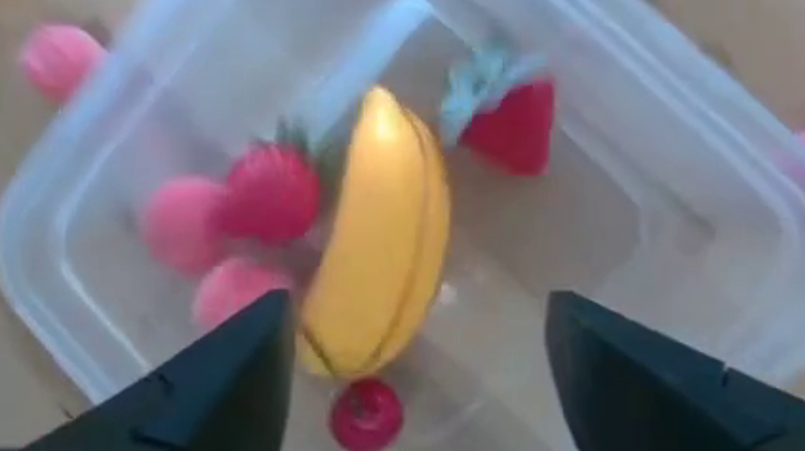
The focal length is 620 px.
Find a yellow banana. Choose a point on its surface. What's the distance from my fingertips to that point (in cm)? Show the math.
Where the fingertips would meet: at (439, 319), depth ≈ 10.9 cm
Yellow banana: at (379, 233), depth ≈ 19.0 cm
Ahead = object depth - fingertip depth = 19.0 - 10.9 = 8.1 cm
Right of the fingertips ≈ -1.0 cm
Down from the fingertips ≈ -1.3 cm
Straight-line distance = √(ahead² + right² + down²) = √(8.1² + (-1.0)² + (-1.3)²) = 8.3 cm
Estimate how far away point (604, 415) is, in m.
0.087
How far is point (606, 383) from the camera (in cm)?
8.6
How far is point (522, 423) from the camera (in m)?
0.215
